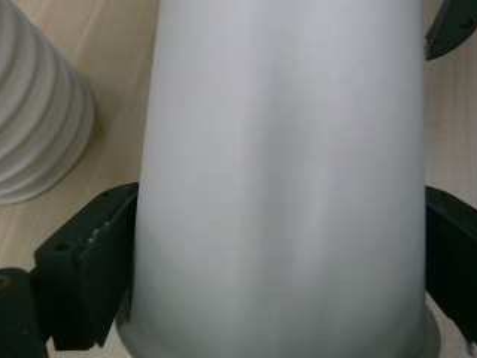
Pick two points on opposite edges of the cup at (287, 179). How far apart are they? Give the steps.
Real span: about 6.3 cm
Endpoints: (140, 179), (424, 179)
Span in the image = 424 - 140 = 284 px
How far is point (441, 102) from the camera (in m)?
0.171
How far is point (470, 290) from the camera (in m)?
0.062
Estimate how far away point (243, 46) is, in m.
0.059
